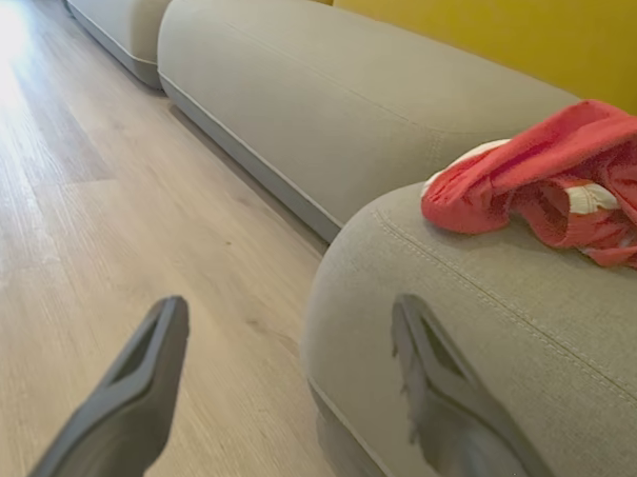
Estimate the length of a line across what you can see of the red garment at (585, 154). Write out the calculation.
True span ≈ 12.0 cm
Opposite edges: (564, 247), (598, 102)
Apparent span = sqrt((598 - 564)^2 + (247 - 102)^2) = 149 px
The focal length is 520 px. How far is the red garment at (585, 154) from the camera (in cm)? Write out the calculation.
Distance from the camera = focal length * true span / apparent span = 520 * 12.0 / 149 = 41.9 cm
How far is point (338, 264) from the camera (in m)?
0.544
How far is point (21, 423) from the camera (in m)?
0.637
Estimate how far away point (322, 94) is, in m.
0.937
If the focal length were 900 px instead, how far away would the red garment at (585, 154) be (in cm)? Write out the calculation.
Distance from the camera = focal length * true span / apparent span = 900 * 12.0 / 149 = 72.5 cm
